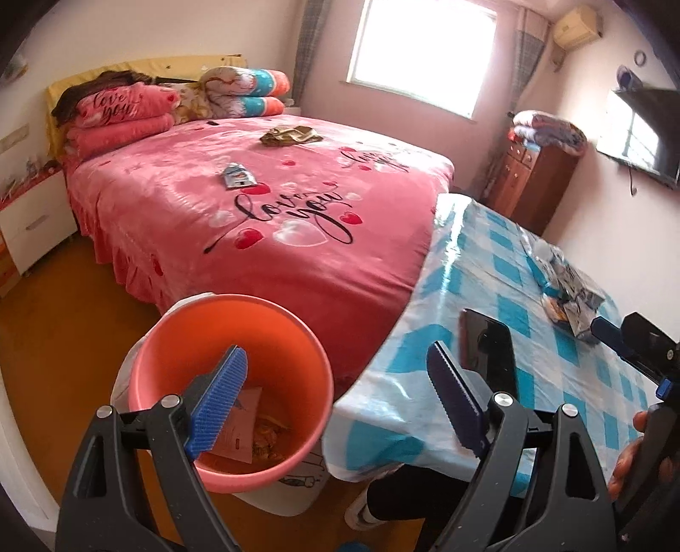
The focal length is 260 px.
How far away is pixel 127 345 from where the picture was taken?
27.11 inches

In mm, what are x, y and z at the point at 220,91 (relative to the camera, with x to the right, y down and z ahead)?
(-831, -1342, 1384)

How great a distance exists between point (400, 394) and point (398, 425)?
29 mm

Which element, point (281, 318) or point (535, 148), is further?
point (535, 148)

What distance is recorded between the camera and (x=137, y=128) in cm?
91.9

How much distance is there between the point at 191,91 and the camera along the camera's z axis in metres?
1.267

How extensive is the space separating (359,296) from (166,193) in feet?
1.849

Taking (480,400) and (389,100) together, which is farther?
(389,100)

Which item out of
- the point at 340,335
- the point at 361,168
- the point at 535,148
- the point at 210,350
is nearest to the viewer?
the point at 210,350

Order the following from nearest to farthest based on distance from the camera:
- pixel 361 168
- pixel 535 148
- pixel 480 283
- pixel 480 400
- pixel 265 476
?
pixel 480 400
pixel 265 476
pixel 480 283
pixel 361 168
pixel 535 148

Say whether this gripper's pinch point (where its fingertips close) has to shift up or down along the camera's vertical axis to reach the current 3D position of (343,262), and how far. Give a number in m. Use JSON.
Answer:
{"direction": "up", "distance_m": 0.060}

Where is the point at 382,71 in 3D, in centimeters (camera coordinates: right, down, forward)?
(50.7, -227.1, 218.1)

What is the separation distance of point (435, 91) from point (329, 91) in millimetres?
1188

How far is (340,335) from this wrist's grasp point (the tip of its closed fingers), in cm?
25.7

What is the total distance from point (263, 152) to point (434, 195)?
0.655m

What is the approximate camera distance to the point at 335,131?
1.447 metres

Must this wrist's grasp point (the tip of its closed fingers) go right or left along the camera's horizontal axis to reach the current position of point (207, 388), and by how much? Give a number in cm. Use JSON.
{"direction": "left", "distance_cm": 4.4}

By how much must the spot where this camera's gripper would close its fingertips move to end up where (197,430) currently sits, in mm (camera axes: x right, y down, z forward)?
(-42, 12, -70)

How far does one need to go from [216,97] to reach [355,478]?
7.024 feet

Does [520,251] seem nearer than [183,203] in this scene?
Yes

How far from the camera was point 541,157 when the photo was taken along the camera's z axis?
1.145 meters

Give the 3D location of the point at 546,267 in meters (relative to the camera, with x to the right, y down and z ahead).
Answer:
(0.353, -0.017, 0.333)

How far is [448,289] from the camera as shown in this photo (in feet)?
0.885

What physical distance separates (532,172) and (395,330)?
1.726 metres

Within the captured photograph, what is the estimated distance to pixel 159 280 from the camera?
543 millimetres

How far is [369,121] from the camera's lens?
8.138 ft

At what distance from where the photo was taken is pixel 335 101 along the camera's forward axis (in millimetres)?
2478
